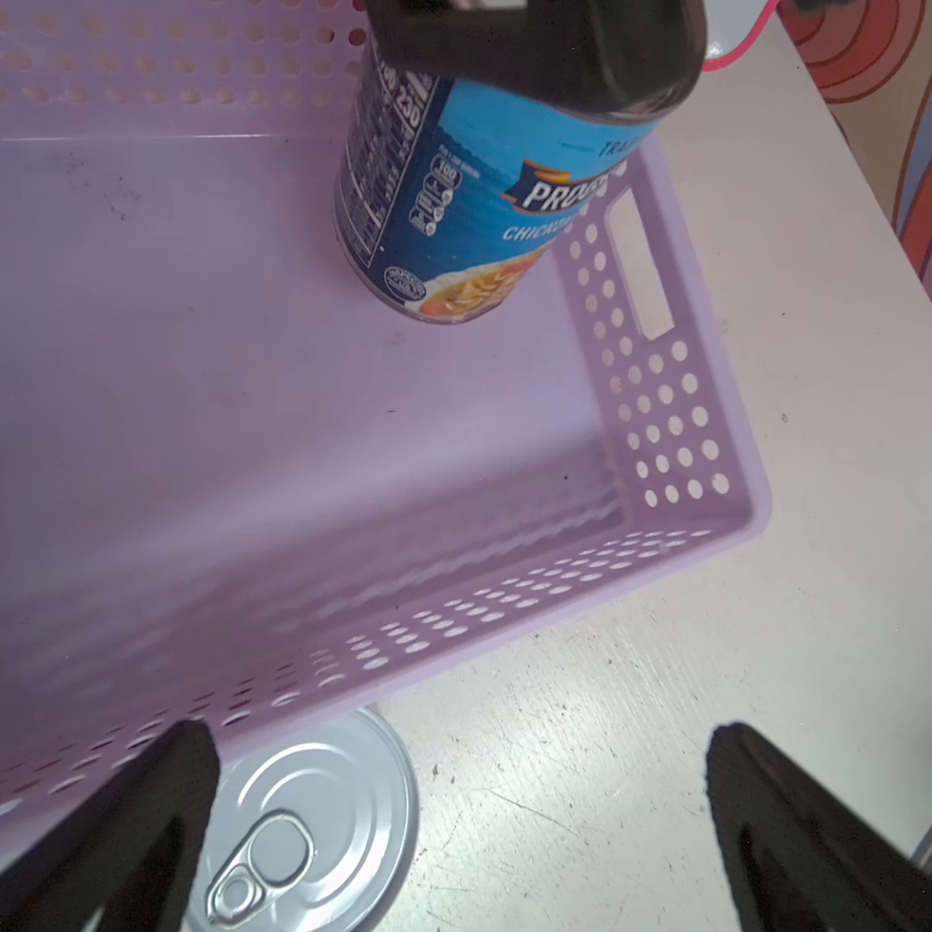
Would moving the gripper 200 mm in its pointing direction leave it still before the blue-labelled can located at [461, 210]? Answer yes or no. No.
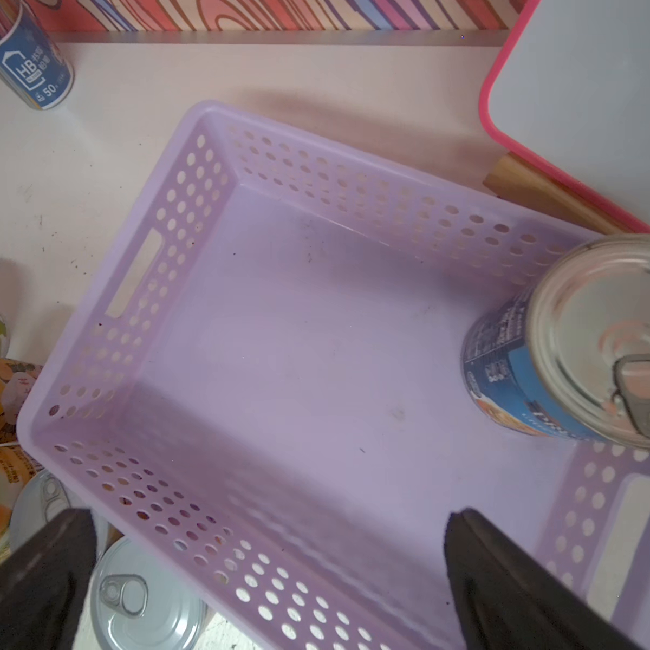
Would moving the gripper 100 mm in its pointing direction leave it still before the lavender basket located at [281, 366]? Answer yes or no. Yes.
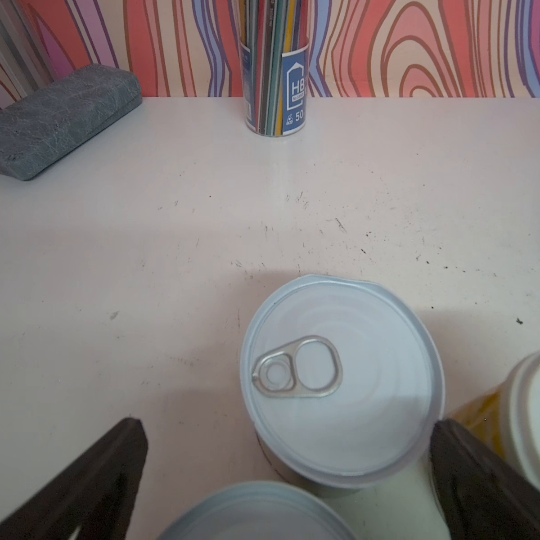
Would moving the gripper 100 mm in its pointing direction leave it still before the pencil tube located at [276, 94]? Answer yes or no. Yes.
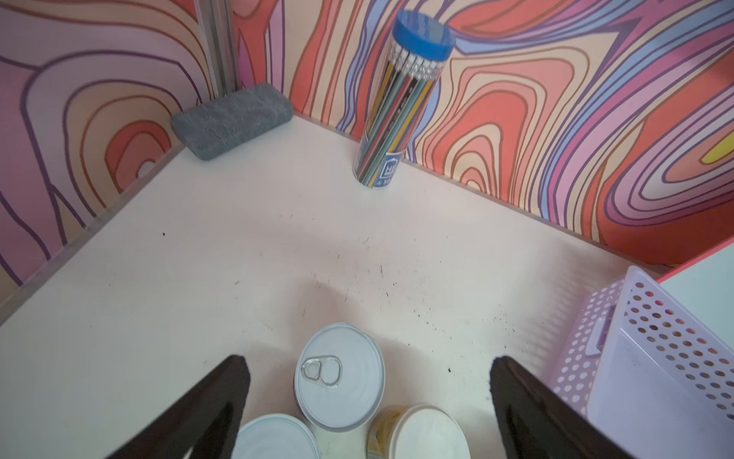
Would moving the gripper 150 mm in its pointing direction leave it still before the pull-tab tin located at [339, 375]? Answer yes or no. No.
